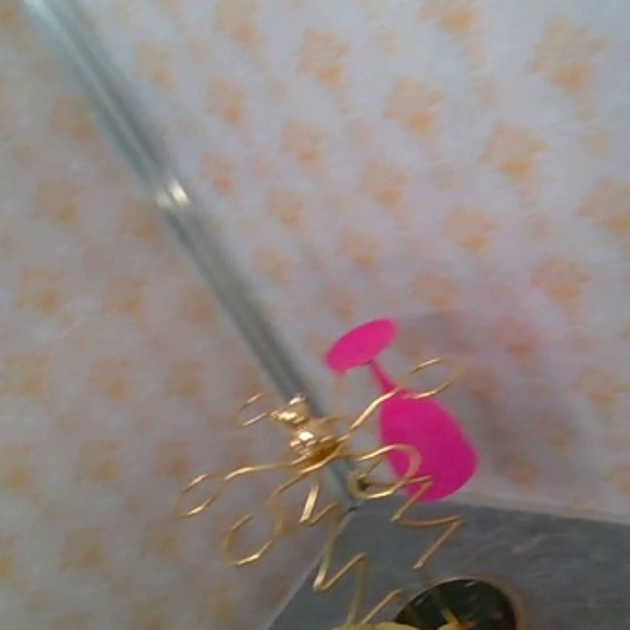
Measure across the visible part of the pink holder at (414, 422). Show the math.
Physical span ≈ 18.4 cm
Opposite edges: (351, 330), (460, 487)
Apparent span = sqrt((460 - 351)^2 + (487 - 330)^2) = 191 px
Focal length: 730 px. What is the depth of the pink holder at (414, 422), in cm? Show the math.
Distance = focal length * physical span / apparent span = 730 * 18.4 / 191 = 70.3 cm
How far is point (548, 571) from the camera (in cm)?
76.3
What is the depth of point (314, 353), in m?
0.935
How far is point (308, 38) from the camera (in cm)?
62.2
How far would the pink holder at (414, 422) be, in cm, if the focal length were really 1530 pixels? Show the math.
Distance = focal length * physical span / apparent span = 1530 * 18.4 / 191 = 147.4 cm
